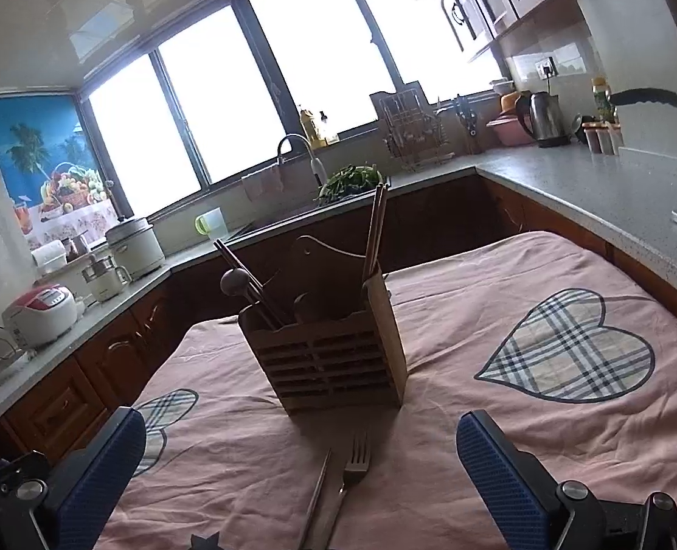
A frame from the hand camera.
Q: Is it the case that the spot at pixel (254, 538) is closer to the camera than the spot at pixel (548, 110)?
(a) Yes
(b) No
A: (a) Yes
Q: Quick one: depth of the spot at pixel (356, 396)?
(a) 0.27 meters
(b) 0.38 meters
A: (b) 0.38 meters
Q: What is the distance between the camera and the spot at pixel (261, 50)?
(a) 1.92 meters
(b) 2.88 meters
A: (a) 1.92 meters
Q: how much behind the spot at pixel (244, 543) is the spot at pixel (258, 199)
(a) 3.27 meters
(b) 0.97 meters
(c) 1.78 meters
A: (c) 1.78 meters
Q: What's the distance to the spot at pixel (508, 244) from the camera position?
(a) 0.65 meters
(b) 1.19 meters
A: (a) 0.65 meters
Q: The spot at pixel (244, 543) and the spot at pixel (261, 50): distance?
(a) 1.38 meters
(b) 2.33 meters
A: (b) 2.33 meters
Q: Find the real distance, not the image one, between the spot at pixel (356, 396) and the spot at pixel (258, 199).
(a) 1.80 meters
(b) 1.14 meters
(c) 0.73 meters
A: (a) 1.80 meters
